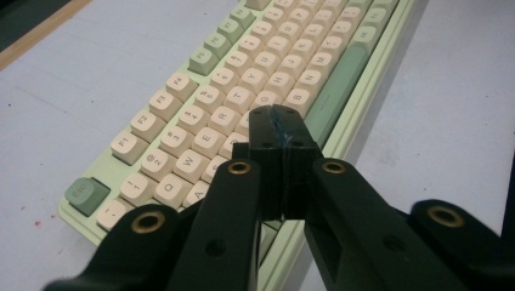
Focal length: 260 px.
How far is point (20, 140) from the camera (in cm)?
24.8
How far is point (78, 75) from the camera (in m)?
0.286
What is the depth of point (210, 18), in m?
0.296
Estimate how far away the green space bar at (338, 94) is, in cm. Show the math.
True span ≈ 1.6 cm
Edge pixels: (324, 87), (347, 99)
Span in the image = √((347 - 324)² + (99 - 87)²) = 26 px
Distance from the camera = focal length · true span / span in the image = 260 · 1.6 / 26 = 16.0 cm
